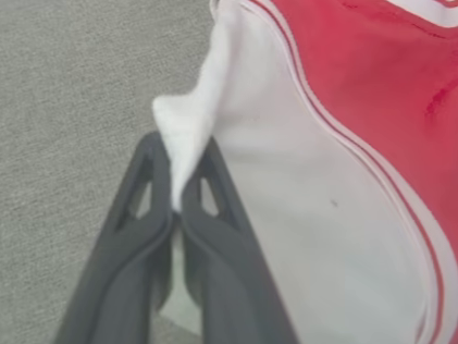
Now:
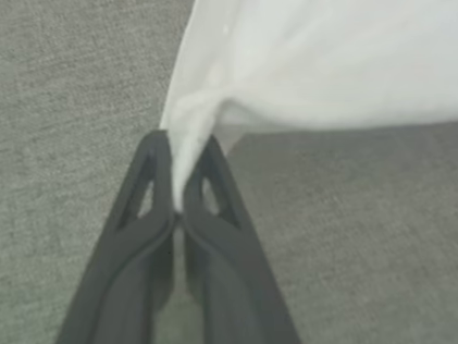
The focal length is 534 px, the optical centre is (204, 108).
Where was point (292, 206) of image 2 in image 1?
out of view
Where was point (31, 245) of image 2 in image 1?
out of view
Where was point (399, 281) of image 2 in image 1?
out of view
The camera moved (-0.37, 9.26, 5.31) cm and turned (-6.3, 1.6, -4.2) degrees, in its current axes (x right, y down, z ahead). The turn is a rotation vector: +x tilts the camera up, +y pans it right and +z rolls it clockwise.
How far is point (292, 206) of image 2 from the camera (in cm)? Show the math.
Same point in image 1: out of view, so can't triangulate
Depth by eye ≈ 13.2 cm
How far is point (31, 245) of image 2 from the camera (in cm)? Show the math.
Same point in image 1: out of view, so can't triangulate
Depth by eye ≈ 12.7 cm
